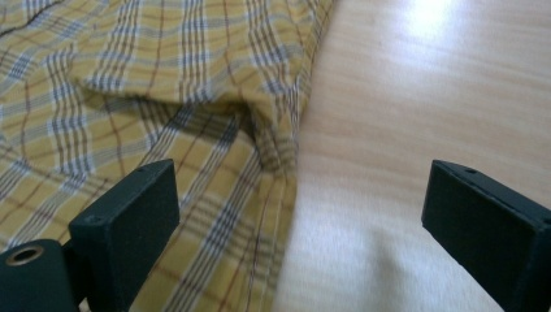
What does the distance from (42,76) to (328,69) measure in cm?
18.0

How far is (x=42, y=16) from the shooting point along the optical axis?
0.700 ft

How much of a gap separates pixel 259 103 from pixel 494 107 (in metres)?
0.131

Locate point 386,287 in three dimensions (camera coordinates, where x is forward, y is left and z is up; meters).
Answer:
(0.113, -0.045, -0.053)

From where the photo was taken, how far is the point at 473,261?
7.3cm

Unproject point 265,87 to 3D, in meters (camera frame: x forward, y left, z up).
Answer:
(0.133, 0.004, 0.032)

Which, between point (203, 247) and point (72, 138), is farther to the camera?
point (72, 138)

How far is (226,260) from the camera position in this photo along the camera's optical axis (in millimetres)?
113

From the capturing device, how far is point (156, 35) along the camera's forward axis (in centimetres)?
19.0

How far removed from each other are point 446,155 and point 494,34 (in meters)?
0.106

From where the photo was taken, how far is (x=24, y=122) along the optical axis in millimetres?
161

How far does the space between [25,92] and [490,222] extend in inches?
9.43

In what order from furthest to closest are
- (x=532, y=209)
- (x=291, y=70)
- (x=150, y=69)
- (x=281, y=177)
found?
(x=150, y=69) > (x=291, y=70) > (x=281, y=177) > (x=532, y=209)

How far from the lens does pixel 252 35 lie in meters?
0.164

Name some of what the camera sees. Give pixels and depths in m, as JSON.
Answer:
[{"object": "counter", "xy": [416, 98], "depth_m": 0.159}]

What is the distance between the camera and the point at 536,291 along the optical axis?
6.0cm

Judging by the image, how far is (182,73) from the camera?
17.0 centimetres

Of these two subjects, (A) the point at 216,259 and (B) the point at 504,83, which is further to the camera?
(B) the point at 504,83
